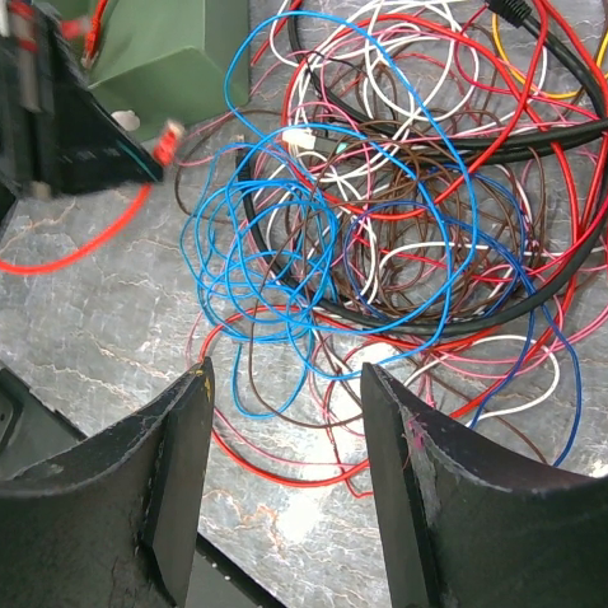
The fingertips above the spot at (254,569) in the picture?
Yes.
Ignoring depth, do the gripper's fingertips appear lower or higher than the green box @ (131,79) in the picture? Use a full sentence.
In the picture, the gripper's fingertips appear lower than the green box @ (131,79).
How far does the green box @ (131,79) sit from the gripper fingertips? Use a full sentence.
The green box @ (131,79) sits 27.8 cm from the gripper's fingertips.
